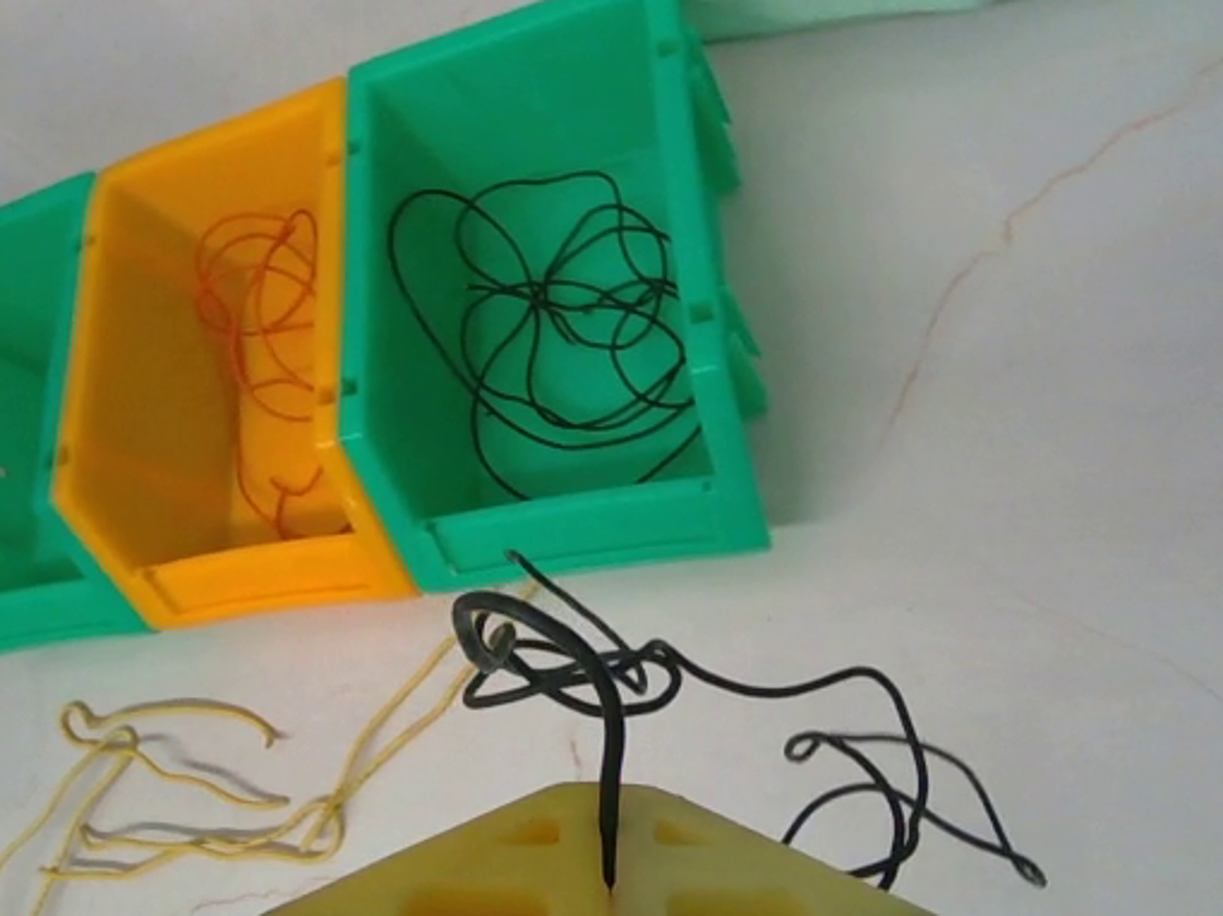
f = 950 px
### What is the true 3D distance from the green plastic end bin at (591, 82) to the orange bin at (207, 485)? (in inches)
Around 9 in, point to point.

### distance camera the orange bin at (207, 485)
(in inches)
Estimated at 15 in.

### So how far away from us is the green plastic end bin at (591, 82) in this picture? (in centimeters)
Around 32 cm.

